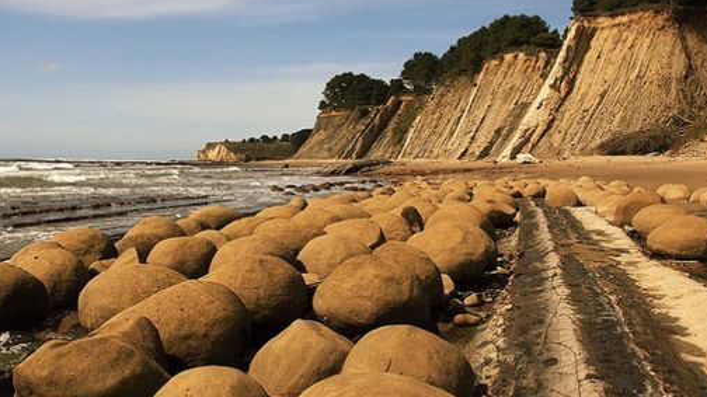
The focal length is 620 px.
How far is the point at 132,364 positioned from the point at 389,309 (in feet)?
7.39

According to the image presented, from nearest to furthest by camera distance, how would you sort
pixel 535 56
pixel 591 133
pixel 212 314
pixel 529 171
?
1. pixel 212 314
2. pixel 529 171
3. pixel 591 133
4. pixel 535 56

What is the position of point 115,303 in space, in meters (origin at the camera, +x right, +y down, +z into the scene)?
(-2.24, 0.99, 5.73)

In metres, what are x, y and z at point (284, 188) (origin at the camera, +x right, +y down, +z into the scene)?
(-3.96, -0.55, 34.96)

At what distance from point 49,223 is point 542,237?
14064mm

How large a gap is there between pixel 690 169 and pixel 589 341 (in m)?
24.9

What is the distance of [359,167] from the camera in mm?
58407

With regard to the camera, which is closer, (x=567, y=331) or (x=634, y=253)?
(x=567, y=331)

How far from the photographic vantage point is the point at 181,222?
11400 millimetres

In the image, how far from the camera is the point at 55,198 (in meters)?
27.3

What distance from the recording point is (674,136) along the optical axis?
3804 centimetres

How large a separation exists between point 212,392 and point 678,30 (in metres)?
48.4

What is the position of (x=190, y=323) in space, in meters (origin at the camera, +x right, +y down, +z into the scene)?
(-1.29, 0.99, 4.82)

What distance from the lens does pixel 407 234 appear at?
362 inches

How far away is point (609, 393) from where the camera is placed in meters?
4.04

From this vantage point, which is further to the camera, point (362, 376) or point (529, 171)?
point (529, 171)

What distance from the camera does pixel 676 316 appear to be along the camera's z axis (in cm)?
592

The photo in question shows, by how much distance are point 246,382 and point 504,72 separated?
59138mm

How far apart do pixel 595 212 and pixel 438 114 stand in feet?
190

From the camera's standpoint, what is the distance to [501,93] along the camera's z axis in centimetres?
5786

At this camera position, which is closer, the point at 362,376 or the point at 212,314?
the point at 362,376

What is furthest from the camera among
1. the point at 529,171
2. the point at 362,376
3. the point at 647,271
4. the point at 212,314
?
the point at 529,171

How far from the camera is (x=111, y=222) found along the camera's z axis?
59.9 ft
